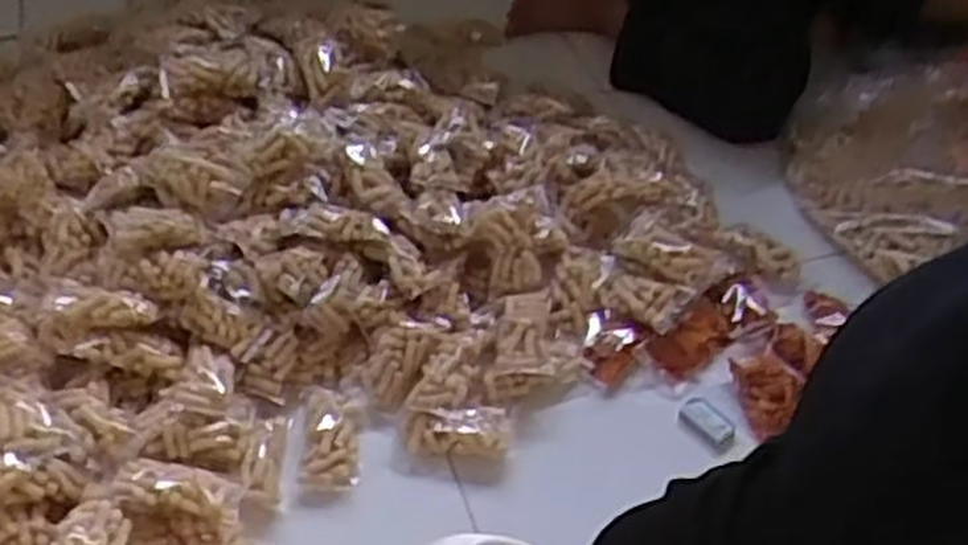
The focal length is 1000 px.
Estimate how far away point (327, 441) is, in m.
0.955
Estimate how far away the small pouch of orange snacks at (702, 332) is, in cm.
108.8
